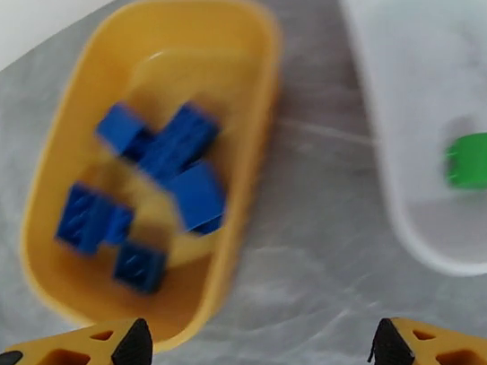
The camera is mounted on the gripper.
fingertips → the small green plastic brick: 19 cm
